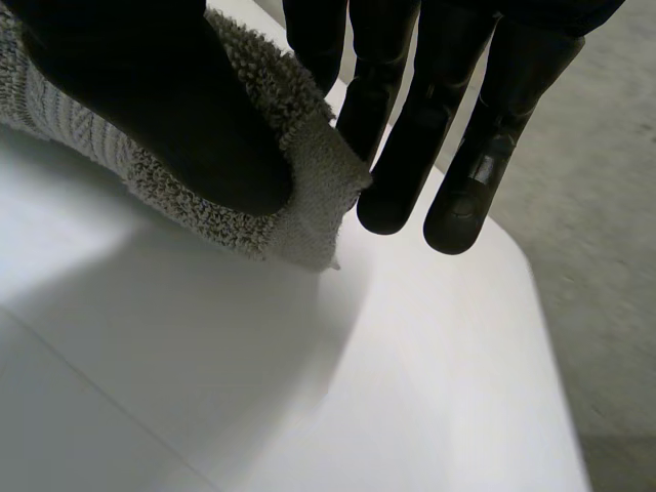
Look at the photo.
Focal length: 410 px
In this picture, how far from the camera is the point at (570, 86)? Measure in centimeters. Roughly 50.3 cm.
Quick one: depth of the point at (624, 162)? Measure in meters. Roughly 0.515 m.
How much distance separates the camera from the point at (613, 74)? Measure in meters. Roughly 0.482 m.
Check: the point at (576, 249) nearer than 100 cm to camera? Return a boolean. True
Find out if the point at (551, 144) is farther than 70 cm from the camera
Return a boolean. False
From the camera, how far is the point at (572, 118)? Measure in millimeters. Roughly 515 mm.
